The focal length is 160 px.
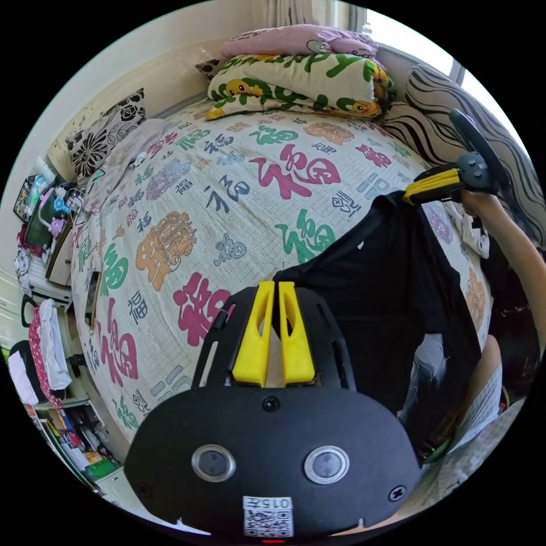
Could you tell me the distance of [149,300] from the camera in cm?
34.6

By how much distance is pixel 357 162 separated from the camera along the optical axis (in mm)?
428

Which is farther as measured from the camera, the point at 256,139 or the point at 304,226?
the point at 256,139

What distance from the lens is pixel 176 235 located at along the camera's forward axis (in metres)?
0.385

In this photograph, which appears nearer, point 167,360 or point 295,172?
point 167,360

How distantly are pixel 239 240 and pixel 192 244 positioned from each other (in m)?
0.128

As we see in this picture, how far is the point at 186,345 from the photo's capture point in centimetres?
31.2

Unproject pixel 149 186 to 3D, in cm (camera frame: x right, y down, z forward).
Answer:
(-51.3, -37.7, 46.8)

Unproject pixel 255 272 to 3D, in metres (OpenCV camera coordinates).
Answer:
(-0.041, -0.013, 0.343)

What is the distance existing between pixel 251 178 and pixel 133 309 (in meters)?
0.510

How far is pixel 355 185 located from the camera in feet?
1.293

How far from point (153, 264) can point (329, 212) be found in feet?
1.617

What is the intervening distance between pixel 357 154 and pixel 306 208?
37.7 centimetres

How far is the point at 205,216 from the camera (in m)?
0.390

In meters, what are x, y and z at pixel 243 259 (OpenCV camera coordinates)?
(-0.071, -0.044, 0.352)

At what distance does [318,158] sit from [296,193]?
197mm

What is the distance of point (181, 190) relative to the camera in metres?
0.429

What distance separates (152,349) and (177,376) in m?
0.098

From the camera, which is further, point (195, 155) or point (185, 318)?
point (195, 155)

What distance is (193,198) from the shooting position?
0.412 metres

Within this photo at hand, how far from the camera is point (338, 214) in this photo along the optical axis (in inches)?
14.43
